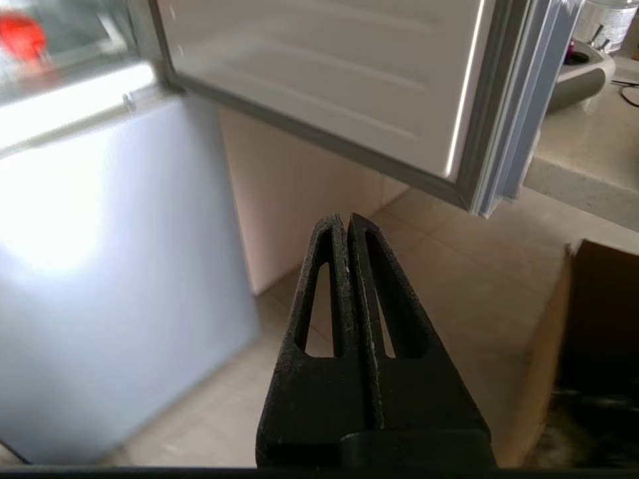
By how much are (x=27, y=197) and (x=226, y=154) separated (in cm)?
42.8

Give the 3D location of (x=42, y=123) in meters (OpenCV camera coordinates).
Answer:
(-0.437, -0.184, 0.662)

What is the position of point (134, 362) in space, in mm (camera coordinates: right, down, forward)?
(-421, 279, 961)

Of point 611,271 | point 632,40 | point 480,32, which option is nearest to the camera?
point 480,32

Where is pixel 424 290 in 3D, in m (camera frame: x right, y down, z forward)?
(0.349, 0.171, 1.449)

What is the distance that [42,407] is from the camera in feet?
2.75

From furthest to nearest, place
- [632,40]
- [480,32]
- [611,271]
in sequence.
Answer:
[611,271] > [632,40] > [480,32]

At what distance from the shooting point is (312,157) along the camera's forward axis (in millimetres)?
1188

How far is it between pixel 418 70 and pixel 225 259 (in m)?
0.72

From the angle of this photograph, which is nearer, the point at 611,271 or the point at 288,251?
the point at 611,271

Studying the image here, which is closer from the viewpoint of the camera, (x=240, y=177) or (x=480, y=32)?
(x=480, y=32)

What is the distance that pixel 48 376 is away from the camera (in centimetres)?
81.4

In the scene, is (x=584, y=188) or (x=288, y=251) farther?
(x=288, y=251)

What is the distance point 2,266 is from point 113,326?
0.865 feet

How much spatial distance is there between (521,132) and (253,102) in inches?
14.16

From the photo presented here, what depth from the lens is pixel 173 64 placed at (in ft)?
2.31

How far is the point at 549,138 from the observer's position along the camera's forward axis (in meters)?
0.48

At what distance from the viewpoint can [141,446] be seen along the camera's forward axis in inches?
42.67

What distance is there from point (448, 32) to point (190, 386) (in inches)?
42.72

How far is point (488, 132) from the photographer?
1.298 feet

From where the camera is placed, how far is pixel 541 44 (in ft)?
1.16

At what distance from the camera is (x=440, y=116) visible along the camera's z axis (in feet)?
1.37

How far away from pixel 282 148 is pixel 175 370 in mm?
630
